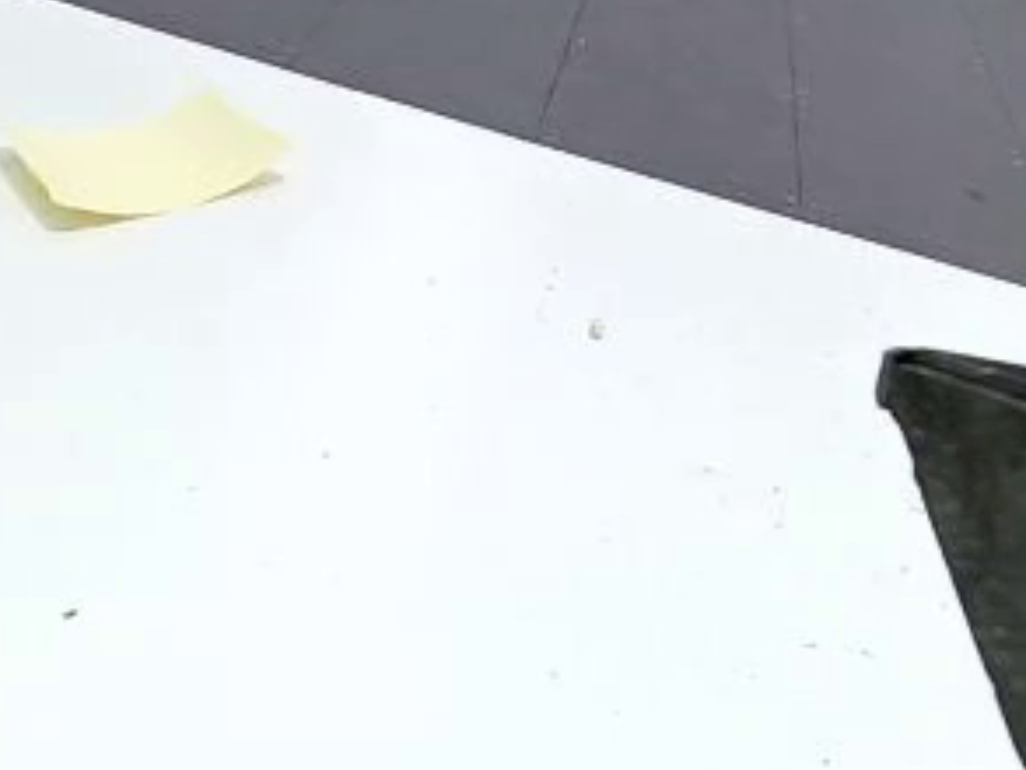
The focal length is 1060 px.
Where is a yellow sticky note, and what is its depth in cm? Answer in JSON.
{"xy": [145, 159], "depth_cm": 36.2}
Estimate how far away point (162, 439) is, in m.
0.27
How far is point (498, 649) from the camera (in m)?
0.24
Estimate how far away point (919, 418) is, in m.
0.09
